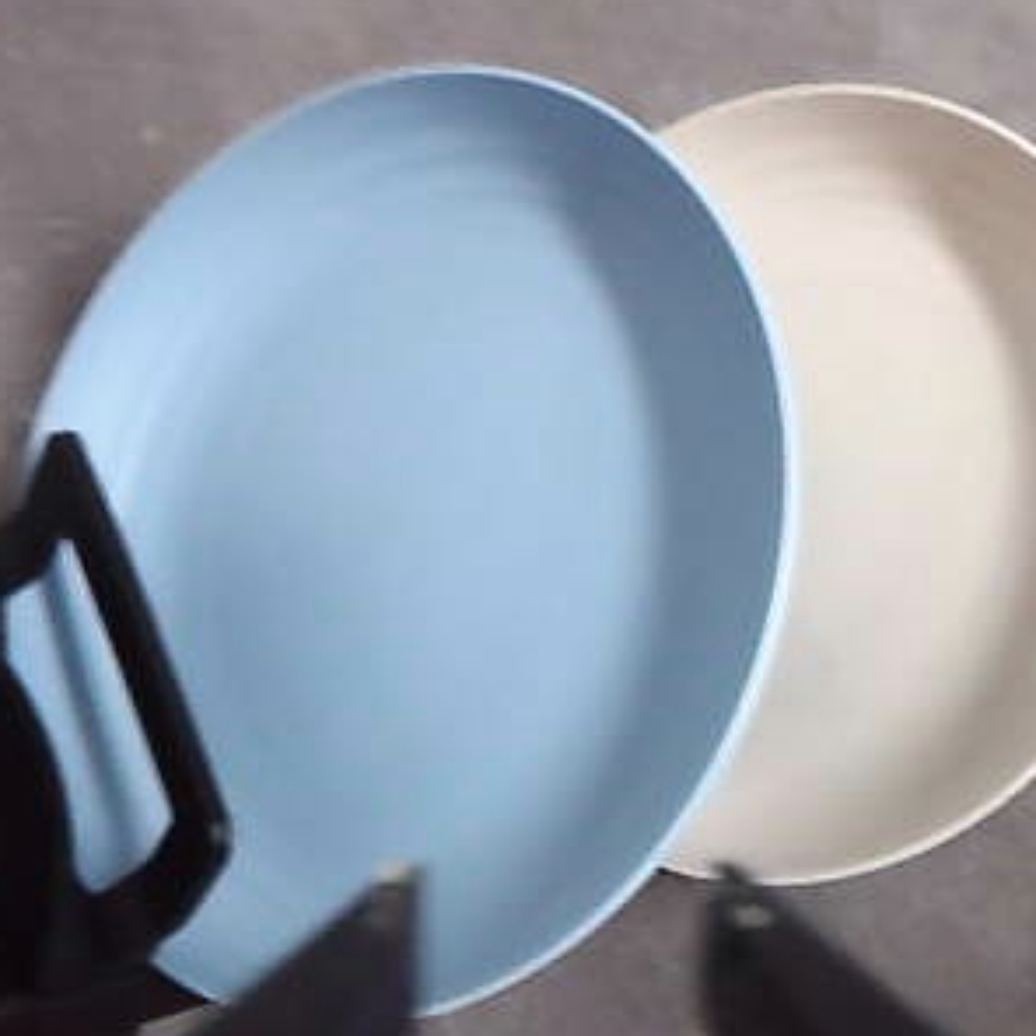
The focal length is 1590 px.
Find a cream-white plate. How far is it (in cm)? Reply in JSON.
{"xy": [964, 313], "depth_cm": 39.7}
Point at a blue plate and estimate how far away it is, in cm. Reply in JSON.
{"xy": [425, 404], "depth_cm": 35.7}
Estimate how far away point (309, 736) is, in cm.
35.5
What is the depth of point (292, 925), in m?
0.34
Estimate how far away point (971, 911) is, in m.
0.48
